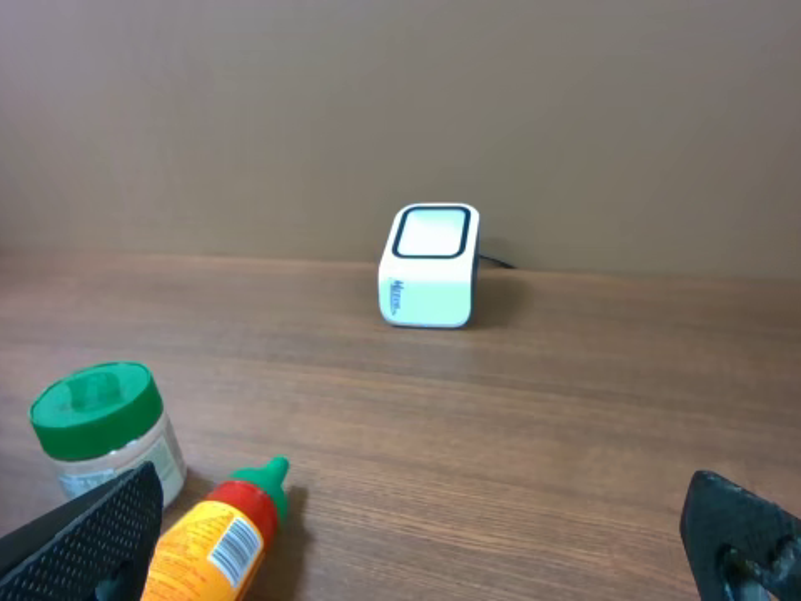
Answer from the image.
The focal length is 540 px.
If someone crossed the green ribbed cap at (x=99, y=408) over to the gripper's opposite side, would it move left or right as seen by the camera?
Answer:
right
Of the green ribbed cap at (x=99, y=408) and the ribbed green nozzle, how many sit further right in the photo than the ribbed green nozzle: none or one?
Answer:
none
Which way must the camera pan, right or left, for the ribbed green nozzle to leave the frame without ever passing the middle?
Answer:
right
